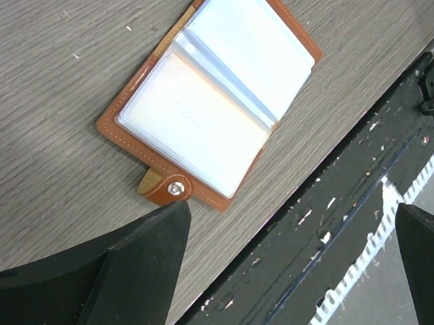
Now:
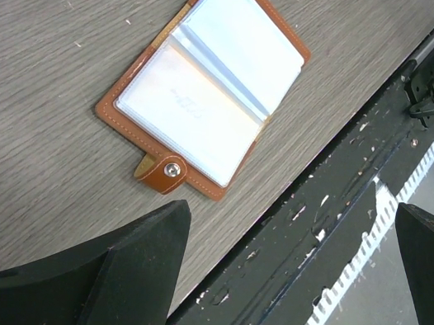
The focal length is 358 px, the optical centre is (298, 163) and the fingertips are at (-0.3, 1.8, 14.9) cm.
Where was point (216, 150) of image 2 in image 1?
[221, 160]
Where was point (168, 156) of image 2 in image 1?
[172, 174]
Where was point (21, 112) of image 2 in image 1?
[20, 131]
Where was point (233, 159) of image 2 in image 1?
[239, 169]
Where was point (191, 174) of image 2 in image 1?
[195, 187]
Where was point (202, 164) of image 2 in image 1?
[207, 176]
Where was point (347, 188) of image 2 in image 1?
[354, 189]
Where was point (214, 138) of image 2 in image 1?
[220, 148]
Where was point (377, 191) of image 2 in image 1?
[384, 191]
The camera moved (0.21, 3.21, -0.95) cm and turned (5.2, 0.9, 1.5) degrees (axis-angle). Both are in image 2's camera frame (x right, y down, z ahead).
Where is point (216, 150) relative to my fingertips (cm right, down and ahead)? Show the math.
Match in image 1: (221, 160)
Lens distortion: small
With the camera's turn undone = (221, 160) rotated by (-5.2, -0.9, -1.5) degrees = (215, 195)
Disparity in y = 195 - 150 = 45 px
Pixels from centre = 195 - 163 = 32 px
Depth = (focal length * move down - pixels from centre * move ahead) / disparity = (358 * 3.21 - 32 * (-0.95)) / 45 = (1149.18 - (-30.4)) / 45 = 1179.58 / 45 = 26.2 cm
Right of the camera = (x - centre x) * depth / focal length = (216 - 298) * 26.2 / 358 = -6.0 cm
Down from the camera = (y - centre y) * depth / focal length = (150 - 163) * 26.2 / 358 = -1.0 cm
Offset = (right, down, depth) - fingertips = (-6.0, -1.0, 26.2) - (-0.3, 1.8, 14.9) = (-5.7, -2.8, 11.3) cm
Between the fingers? no
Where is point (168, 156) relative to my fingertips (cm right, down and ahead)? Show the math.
Match in image 1: (172, 174)
Lens distortion: small
With the camera's turn undone = (172, 174) rotated by (-5.2, -0.9, -1.5) degrees = (165, 210)
Disparity in y = 210 - 156 = 54 px
Pixels from centre = 210 - 163 = 47 px
Depth = (focal length * move down - pixels from centre * move ahead) / disparity = (358 * 3.21 - 47 * (-0.95)) / 54 = (1149.18 - (-44.65)) / 54 = 1193.83 / 54 = 22.1 cm
Right of the camera = (x - centre x) * depth / focal length = (168 - 298) * 22.1 / 358 = -8.0 cm
Down from the camera = (y - centre y) * depth / focal length = (156 - 163) * 22.1 / 358 = -0.4 cm
Offset = (right, down, depth) - fingertips = (-8.0, -0.4, 22.1) - (-0.3, 1.8, 14.9) = (-7.7, -2.2, 7.2) cm
Between the fingers? no
